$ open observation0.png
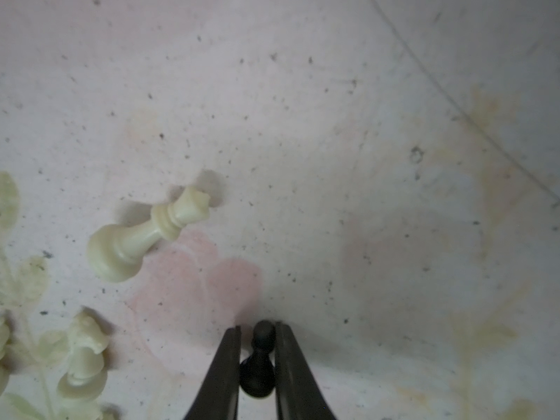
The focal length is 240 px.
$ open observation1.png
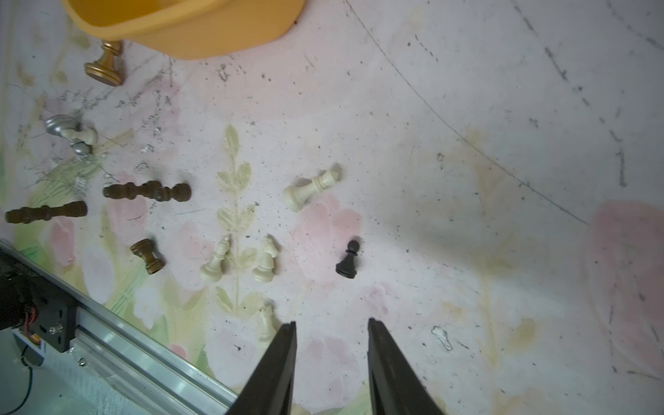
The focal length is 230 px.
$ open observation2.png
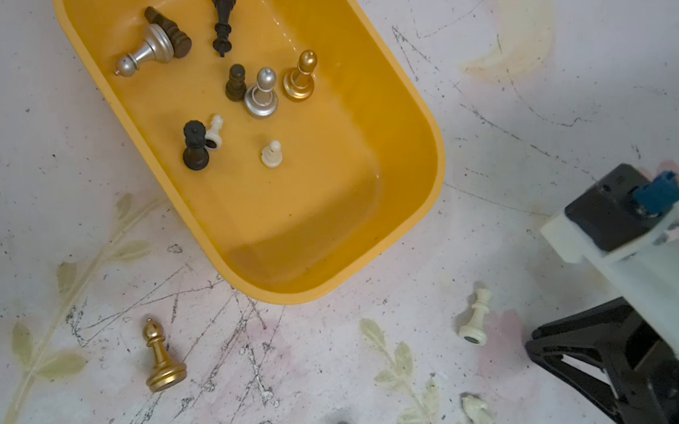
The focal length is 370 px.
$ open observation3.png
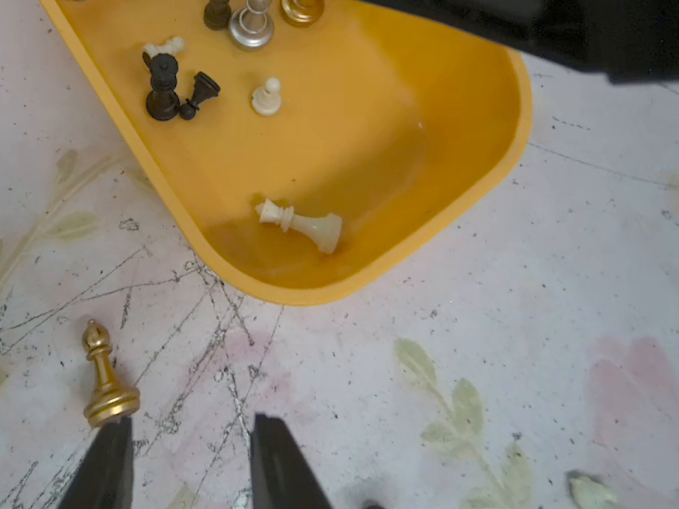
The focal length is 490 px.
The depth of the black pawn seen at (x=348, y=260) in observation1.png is 17.0 centimeters.
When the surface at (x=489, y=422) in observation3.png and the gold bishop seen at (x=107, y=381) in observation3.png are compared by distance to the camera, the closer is the gold bishop seen at (x=107, y=381) in observation3.png.
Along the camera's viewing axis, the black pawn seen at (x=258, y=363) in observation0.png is 8.9 centimeters out.
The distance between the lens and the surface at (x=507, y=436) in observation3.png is 28.1 centimeters.
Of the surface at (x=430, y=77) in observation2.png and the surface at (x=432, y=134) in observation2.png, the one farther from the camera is the surface at (x=430, y=77) in observation2.png.
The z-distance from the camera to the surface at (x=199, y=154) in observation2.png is 24.3 centimeters.
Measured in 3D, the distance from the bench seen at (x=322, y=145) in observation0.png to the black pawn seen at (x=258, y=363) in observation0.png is 7.7 centimeters.
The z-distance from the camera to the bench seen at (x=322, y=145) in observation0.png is 7.8 centimeters.
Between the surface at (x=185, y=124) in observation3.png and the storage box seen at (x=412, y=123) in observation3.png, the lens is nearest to the surface at (x=185, y=124) in observation3.png.
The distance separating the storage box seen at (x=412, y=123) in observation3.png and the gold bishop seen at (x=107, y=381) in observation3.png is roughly 20.0 centimeters.
